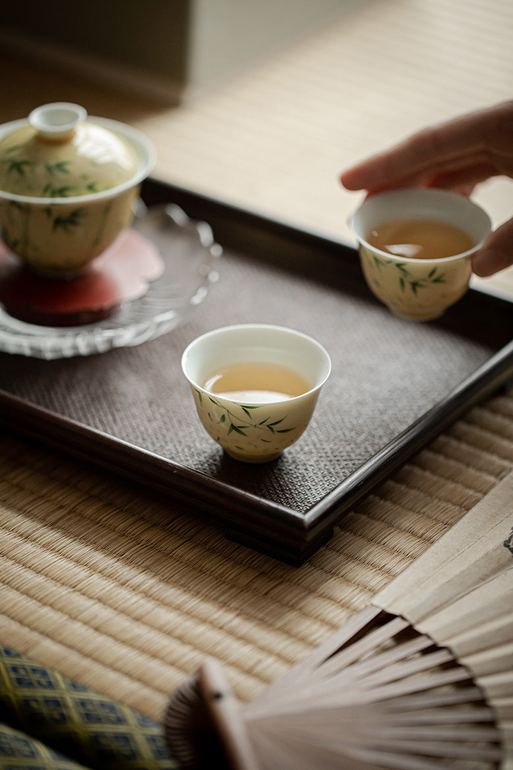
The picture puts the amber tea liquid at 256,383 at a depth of 0.611 metres.
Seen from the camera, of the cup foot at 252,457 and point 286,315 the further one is point 286,315.
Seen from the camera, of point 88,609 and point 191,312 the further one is point 191,312.
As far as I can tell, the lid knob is 0.673 metres from the camera.
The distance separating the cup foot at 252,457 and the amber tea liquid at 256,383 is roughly 0.035 metres.
